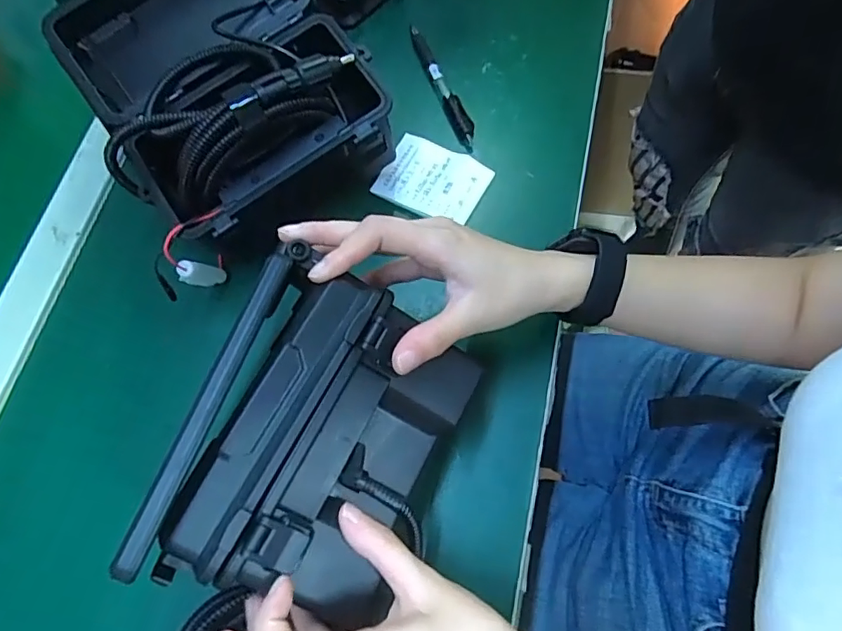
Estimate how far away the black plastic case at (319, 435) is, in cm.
31.1
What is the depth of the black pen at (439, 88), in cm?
50.0
